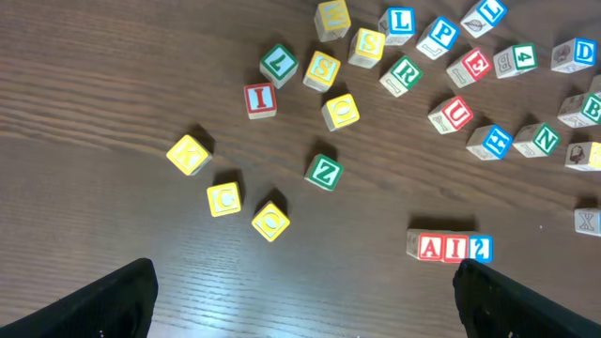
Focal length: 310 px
**Question:** For this image, determine the depth of the surface at x=468, y=54. Report lengths in inches. Number only.
**Answer:** 13.7

**Question:** What distance separates the surface at x=365, y=43 from the camera in inches? Number only.
**Answer:** 13.0

**Question:** What's the range from the camera to the surface at x=317, y=69 in inches? Number only.
**Answer:** 12.8

